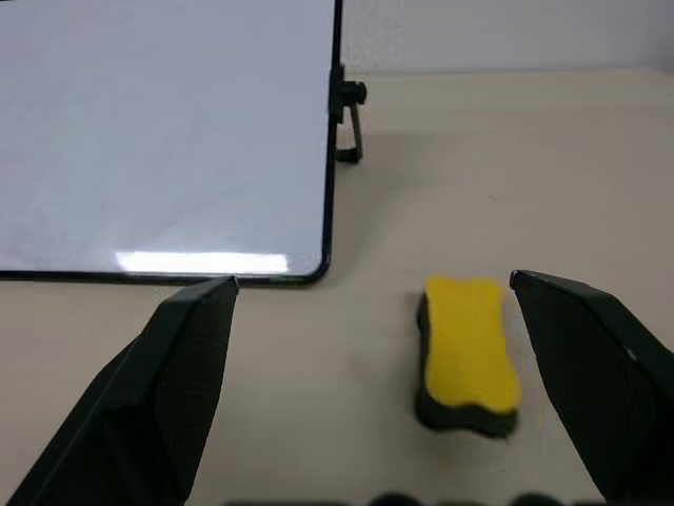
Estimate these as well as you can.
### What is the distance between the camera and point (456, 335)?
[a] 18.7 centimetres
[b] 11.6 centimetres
a

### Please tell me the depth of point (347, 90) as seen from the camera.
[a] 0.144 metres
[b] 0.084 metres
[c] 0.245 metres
c

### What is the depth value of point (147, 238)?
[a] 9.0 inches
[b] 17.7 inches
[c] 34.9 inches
a

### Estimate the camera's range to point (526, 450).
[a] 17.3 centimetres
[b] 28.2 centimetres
a

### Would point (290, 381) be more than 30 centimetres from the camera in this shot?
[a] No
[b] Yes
a

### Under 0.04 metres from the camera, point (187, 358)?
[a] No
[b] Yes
a

